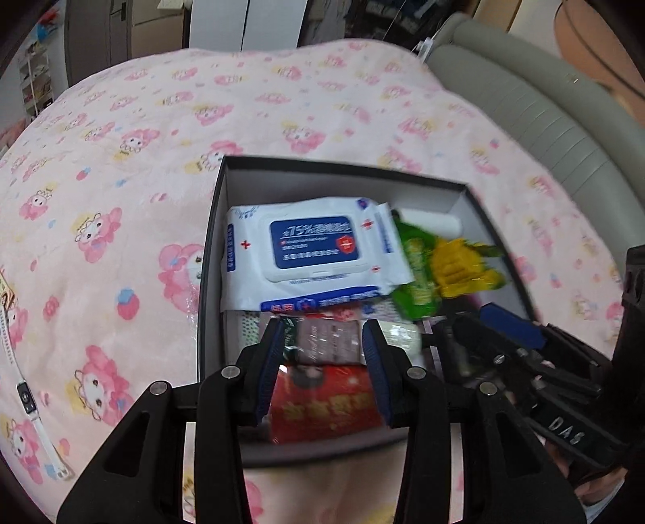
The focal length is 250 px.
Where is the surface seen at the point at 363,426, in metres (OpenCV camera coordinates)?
(0.034, 0.127, 0.160)

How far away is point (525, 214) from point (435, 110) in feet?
1.161

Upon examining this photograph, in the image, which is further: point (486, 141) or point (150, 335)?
point (486, 141)

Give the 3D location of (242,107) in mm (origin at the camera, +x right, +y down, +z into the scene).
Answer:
(-160, -322, 423)

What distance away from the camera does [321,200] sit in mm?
234

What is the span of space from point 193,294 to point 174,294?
2.1 cm

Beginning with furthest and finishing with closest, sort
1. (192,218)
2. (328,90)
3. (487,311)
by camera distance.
(328,90)
(192,218)
(487,311)

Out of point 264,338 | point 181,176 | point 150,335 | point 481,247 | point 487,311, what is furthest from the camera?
point 181,176

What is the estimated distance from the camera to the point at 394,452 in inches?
6.97

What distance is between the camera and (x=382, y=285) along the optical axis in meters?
0.215

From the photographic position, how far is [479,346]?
4.42 inches

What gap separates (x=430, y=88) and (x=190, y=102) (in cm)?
70.1

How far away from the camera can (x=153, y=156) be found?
30.7cm

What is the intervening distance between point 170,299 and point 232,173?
0.137 metres

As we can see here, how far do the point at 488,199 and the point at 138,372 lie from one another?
576mm

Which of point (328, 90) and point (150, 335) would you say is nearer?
point (150, 335)

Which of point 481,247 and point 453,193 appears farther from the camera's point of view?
point 453,193

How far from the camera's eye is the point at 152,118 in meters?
0.363

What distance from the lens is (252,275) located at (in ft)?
0.636

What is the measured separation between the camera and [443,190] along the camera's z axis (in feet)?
0.901

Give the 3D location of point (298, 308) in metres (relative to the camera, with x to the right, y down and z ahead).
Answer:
(-0.017, 0.036, 0.194)

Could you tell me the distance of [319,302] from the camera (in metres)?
0.197

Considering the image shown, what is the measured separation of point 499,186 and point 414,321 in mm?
408
